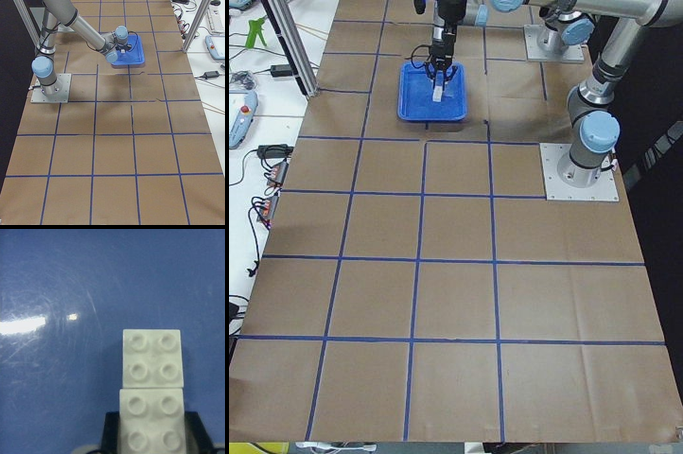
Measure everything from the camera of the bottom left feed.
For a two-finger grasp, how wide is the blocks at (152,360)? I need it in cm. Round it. About 3 cm.
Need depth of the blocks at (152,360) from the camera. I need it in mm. Around 159 mm.
